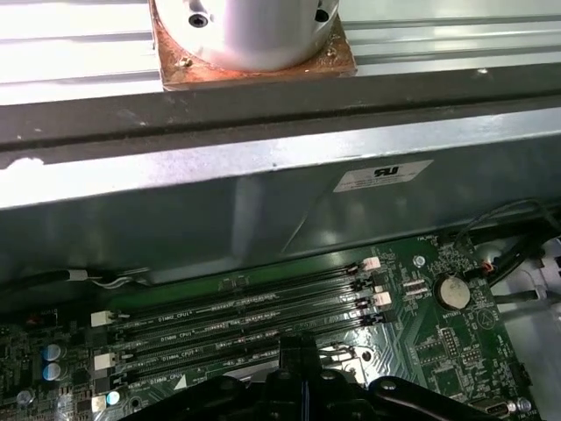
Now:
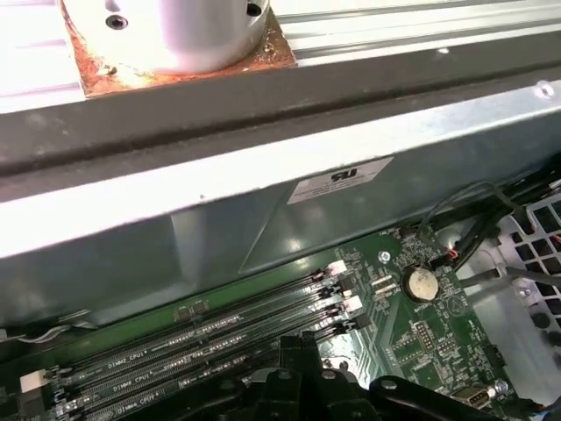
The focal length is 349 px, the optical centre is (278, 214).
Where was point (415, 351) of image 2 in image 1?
[438, 355]
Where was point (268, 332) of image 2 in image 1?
[300, 313]
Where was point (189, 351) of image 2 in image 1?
[228, 318]
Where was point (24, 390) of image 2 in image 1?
[93, 325]
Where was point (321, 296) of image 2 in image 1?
[353, 288]
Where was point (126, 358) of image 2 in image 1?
[174, 315]
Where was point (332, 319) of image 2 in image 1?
[361, 311]
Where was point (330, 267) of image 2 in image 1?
[364, 262]
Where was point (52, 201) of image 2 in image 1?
[175, 155]
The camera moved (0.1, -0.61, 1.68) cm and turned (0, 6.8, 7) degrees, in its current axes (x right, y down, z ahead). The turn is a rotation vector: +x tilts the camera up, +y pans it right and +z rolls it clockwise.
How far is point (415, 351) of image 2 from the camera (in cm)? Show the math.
Same point in image 1: (438, 355)
Lens distortion: small
Corrected for the turn = (438, 355) rotated by (0, -6.8, -7) degrees = (405, 331)
Shift in y = 331 − 351 = -20 px
Pixels from centre = 331 − 214 = 117 px
Depth = (focal length × move down − pixels from centre × move ahead) / shift = (349 × (-0.61) − 117 × 1.68) / (-20) = (-212.89 − 196.56) / (-20) = -409.45 / (-20) = 20.5 cm
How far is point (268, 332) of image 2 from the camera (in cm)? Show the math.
Same point in image 1: (300, 313)
Lens distortion: small
Corrected for the turn = (300, 313) rotated by (0, -6.8, -7) degrees = (271, 312)
Shift in y = 312 − 332 = -20 px
Pixels from centre = 312 − 214 = 98 px
Depth = (focal length × move down − pixels from centre × move ahead) / shift = (349 × (-0.61) − 98 × 1.68) / (-20) = (-212.89 − 164.64) / (-20) = -377.53 / (-20) = 18.9 cm
